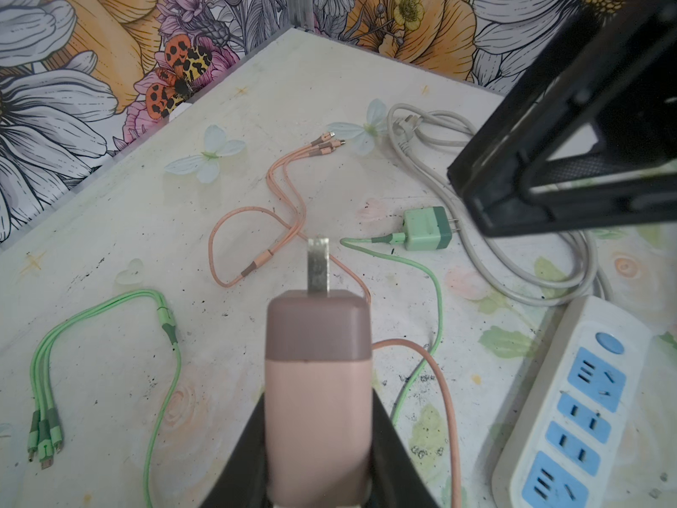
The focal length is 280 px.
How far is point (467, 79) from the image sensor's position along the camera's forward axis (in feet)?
1.77

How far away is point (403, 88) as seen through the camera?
0.47 m

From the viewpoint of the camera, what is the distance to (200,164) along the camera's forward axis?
1.313 feet

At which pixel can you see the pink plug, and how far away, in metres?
(318, 335), 0.068 metres

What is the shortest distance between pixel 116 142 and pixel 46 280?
229 millimetres

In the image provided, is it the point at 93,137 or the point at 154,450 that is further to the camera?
the point at 93,137

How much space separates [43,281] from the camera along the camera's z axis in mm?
319

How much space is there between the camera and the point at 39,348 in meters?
0.28

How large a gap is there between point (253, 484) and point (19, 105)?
505 millimetres

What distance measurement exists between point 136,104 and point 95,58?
76 millimetres

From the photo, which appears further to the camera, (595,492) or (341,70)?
(341,70)

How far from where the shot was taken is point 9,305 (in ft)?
1.00

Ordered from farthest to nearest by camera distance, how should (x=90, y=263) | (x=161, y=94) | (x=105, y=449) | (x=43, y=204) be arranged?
(x=161, y=94) > (x=43, y=204) > (x=90, y=263) > (x=105, y=449)

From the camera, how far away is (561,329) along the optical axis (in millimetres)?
281

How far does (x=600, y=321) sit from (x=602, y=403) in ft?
0.21

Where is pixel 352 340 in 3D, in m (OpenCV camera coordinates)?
(0.003, 0.019, 0.069)

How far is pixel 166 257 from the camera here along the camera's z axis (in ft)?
1.09

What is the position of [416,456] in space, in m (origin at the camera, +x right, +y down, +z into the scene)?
(0.063, 0.156, 0.246)
